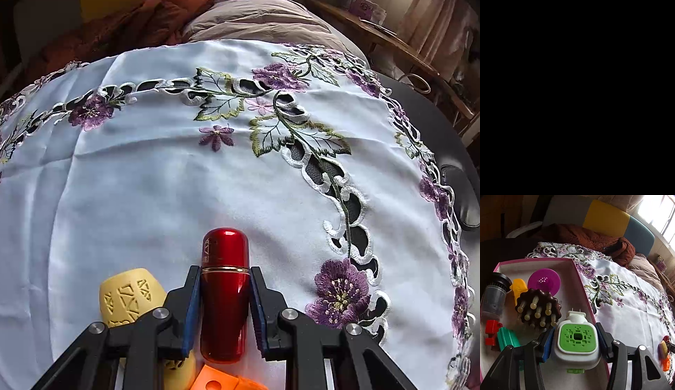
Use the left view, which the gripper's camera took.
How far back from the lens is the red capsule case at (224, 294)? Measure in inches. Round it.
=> Depth: 4 in.
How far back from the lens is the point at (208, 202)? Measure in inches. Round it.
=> Depth: 6 in.
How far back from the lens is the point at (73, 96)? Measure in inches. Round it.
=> Depth: 8 in.
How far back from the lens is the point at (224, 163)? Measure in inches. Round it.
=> Depth: 6 in.
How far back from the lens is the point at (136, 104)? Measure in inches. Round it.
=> Depth: 7 in.
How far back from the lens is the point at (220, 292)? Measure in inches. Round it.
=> Depth: 4 in.
